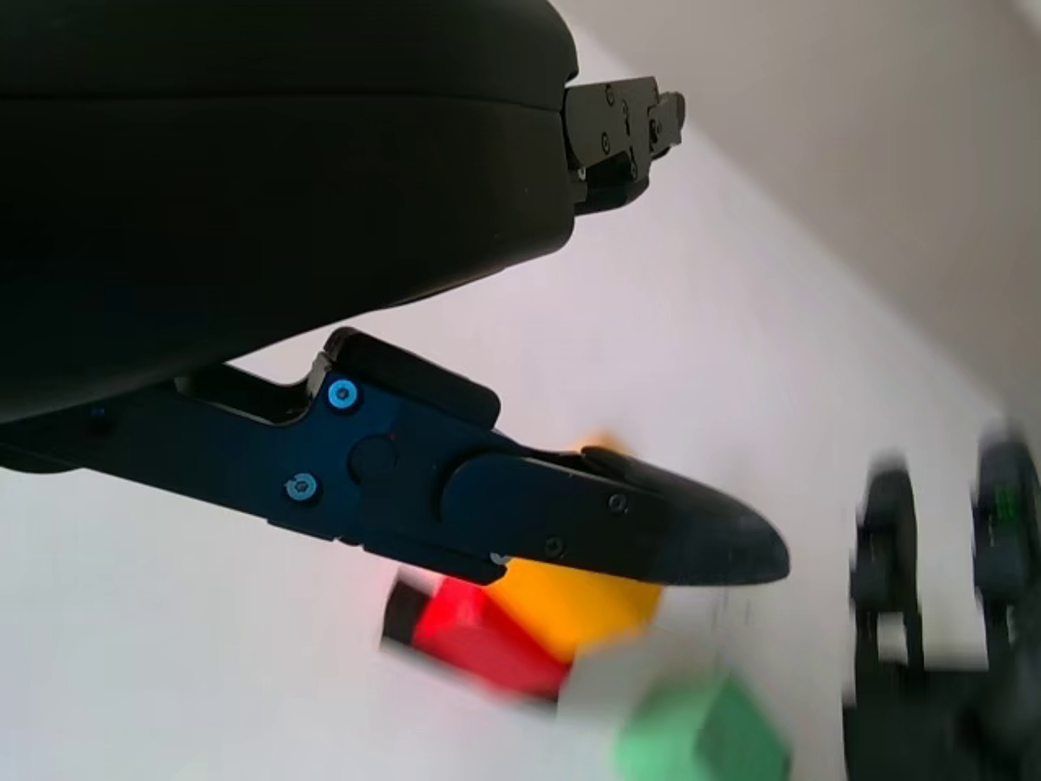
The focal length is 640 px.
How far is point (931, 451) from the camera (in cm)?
54.0
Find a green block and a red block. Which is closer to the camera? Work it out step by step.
Green block: pixel (700, 731), depth ≈ 23.8 cm
Red block: pixel (464, 630), depth ≈ 21.4 cm
Compare the depths: 21.4 < 23.8
Answer: red block
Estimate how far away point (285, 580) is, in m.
0.225
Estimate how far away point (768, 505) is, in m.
0.393
